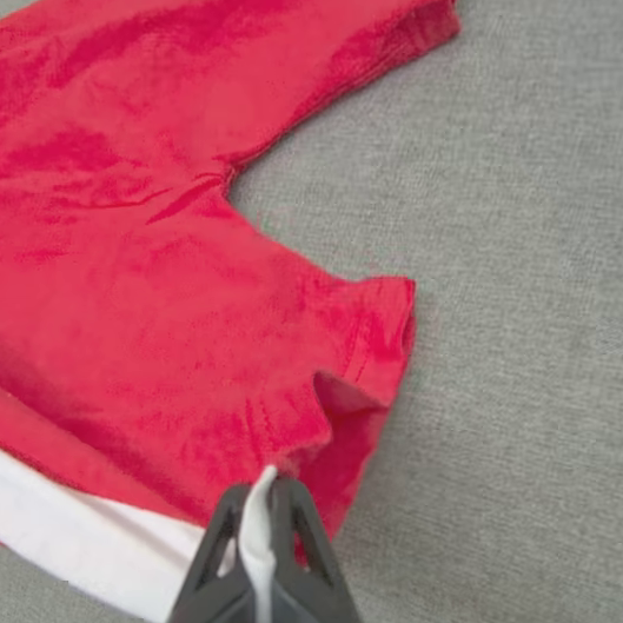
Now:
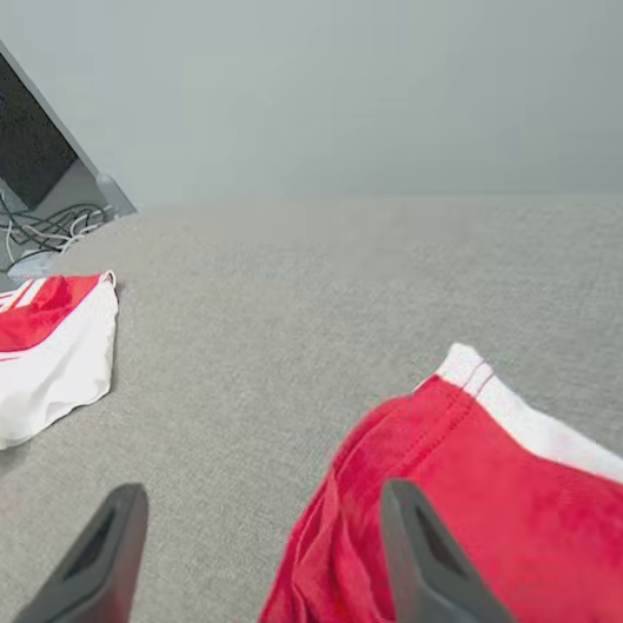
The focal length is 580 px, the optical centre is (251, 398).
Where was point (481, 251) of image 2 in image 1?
out of view
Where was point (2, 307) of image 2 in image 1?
out of view
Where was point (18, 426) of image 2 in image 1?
out of view
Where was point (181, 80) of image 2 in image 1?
out of view
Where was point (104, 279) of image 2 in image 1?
out of view
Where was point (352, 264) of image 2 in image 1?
out of view
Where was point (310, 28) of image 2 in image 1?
out of view
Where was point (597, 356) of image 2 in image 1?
out of view
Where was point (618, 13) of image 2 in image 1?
out of view
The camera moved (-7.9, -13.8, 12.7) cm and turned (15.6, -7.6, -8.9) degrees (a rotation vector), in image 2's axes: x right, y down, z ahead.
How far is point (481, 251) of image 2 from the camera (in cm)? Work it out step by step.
Match in image 1: out of view, so can't triangulate
Estimated depth ≈ 31.8 cm
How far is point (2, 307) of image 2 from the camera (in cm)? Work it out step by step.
Match in image 1: out of view, so can't triangulate
Estimated depth ≈ 44.0 cm
